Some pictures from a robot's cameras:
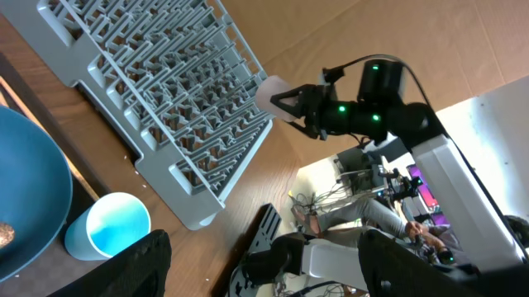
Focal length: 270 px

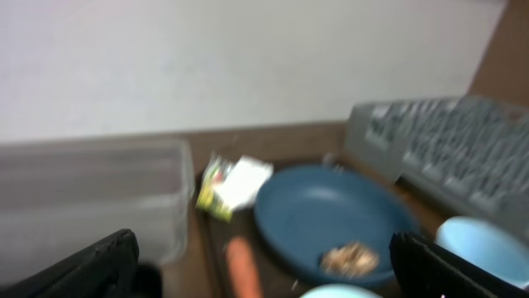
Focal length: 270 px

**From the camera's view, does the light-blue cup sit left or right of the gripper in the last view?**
Right

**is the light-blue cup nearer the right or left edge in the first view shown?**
Left

